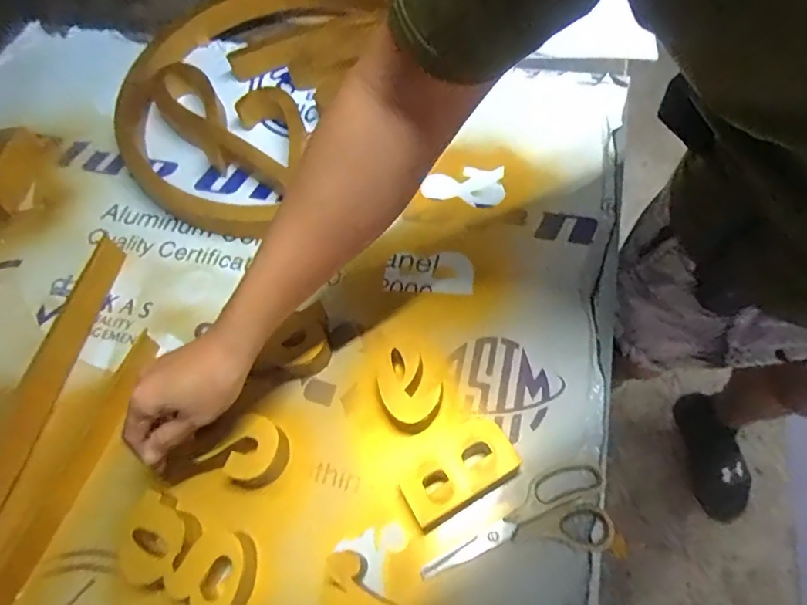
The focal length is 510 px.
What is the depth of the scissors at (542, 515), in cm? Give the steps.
Edge pixels: (420, 570), (625, 544)
True size across the view ≈ 19.4 cm
Apparent size = √((625 - 420)² + (570 - 544)²) = 207 px
Depth = focal length × true size / apparent size = 510 × 19.4 / 207 = 47.8 cm
